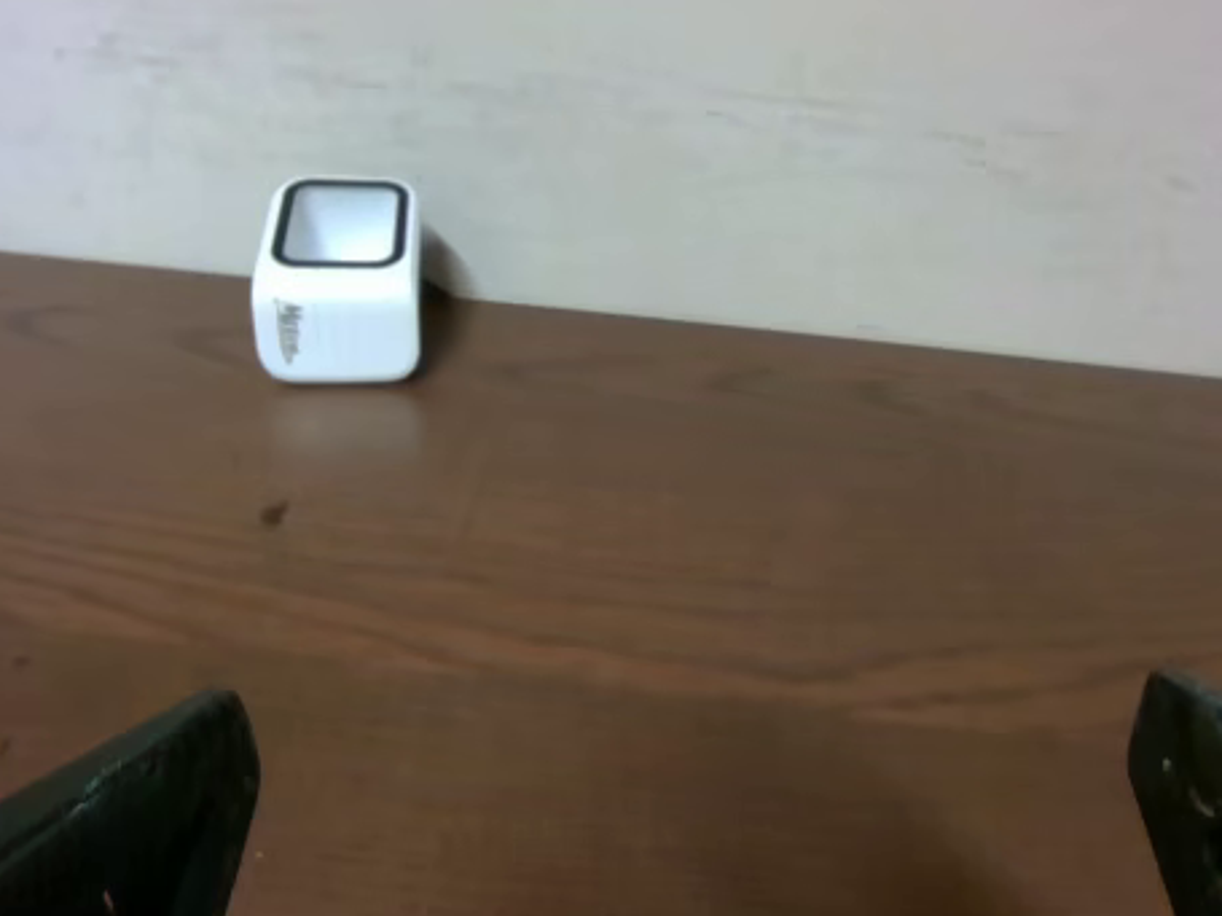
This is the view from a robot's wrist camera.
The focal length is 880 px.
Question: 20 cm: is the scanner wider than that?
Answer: nope

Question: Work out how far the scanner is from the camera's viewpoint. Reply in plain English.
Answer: The camera is separated from the scanner by 46.1 cm.

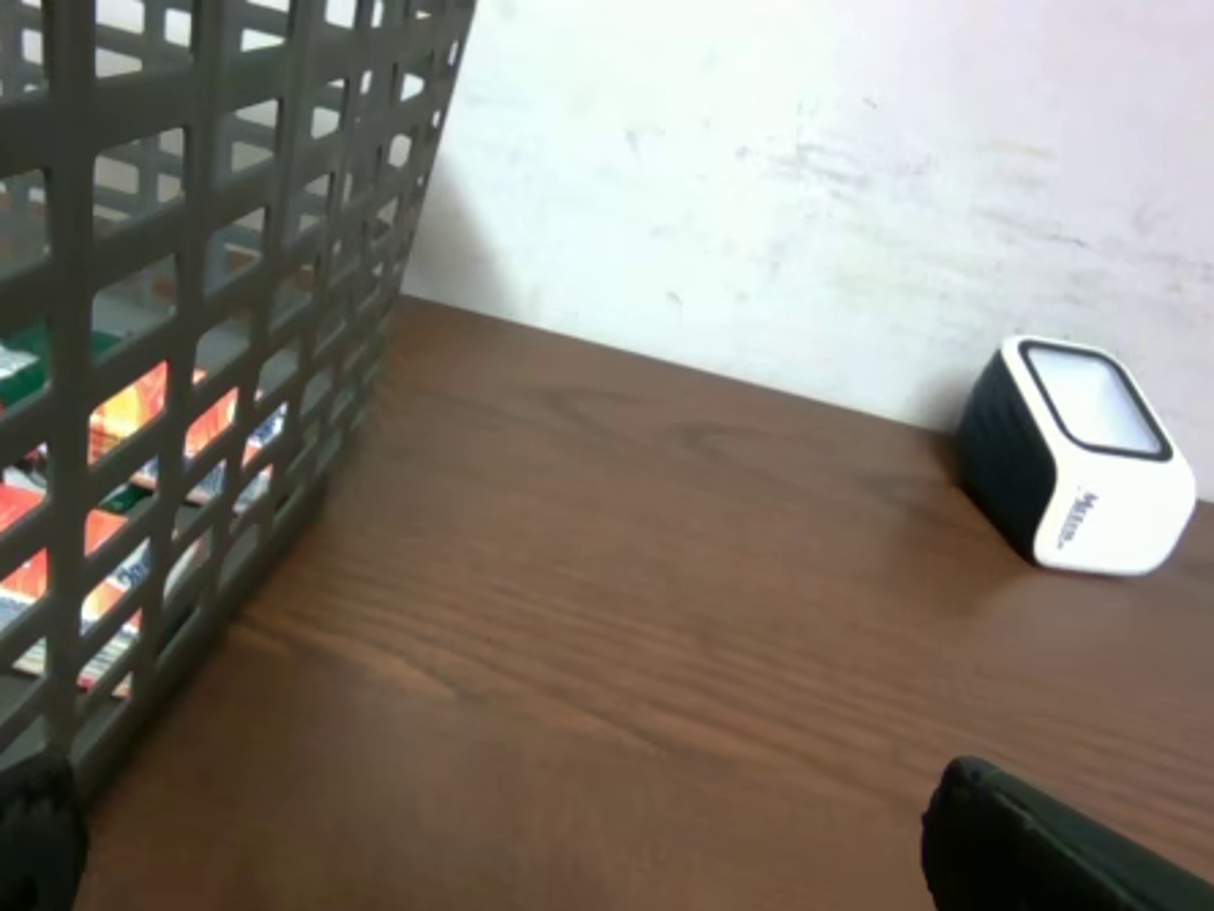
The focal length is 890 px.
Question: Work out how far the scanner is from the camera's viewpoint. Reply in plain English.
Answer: The camera is separated from the scanner by 44.5 cm.

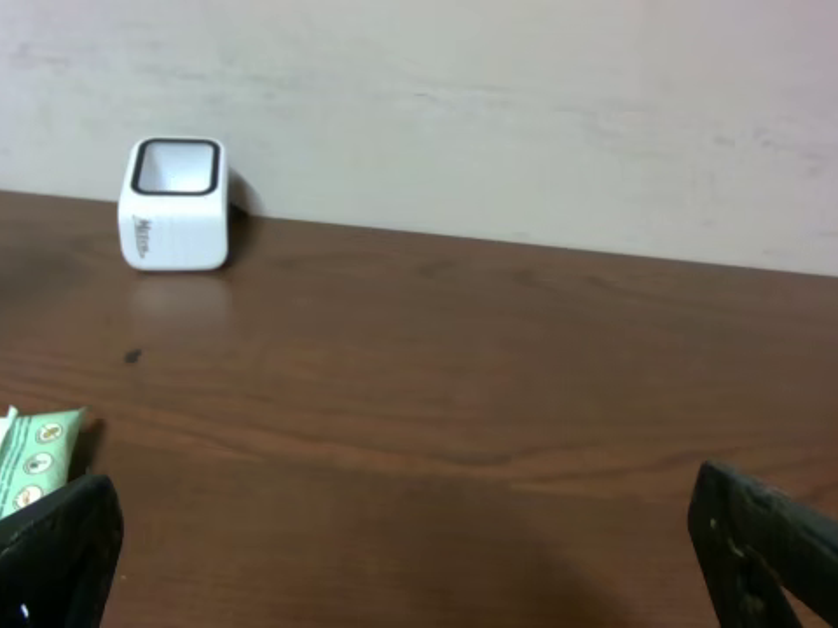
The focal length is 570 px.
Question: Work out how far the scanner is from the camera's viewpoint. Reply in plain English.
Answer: The camera is separated from the scanner by 46.9 cm.

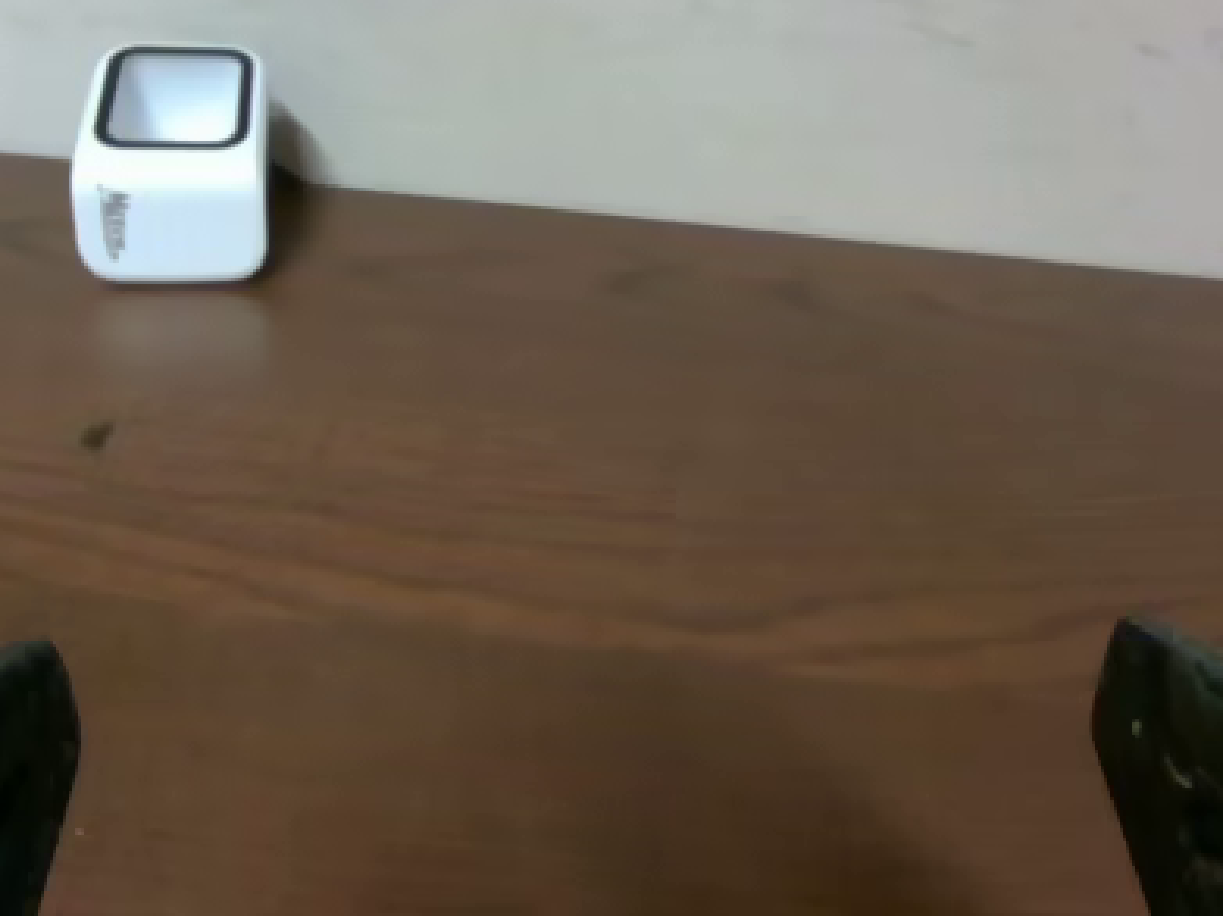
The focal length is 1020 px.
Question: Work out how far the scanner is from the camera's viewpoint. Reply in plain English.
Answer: The camera is separated from the scanner by 46.1 cm.

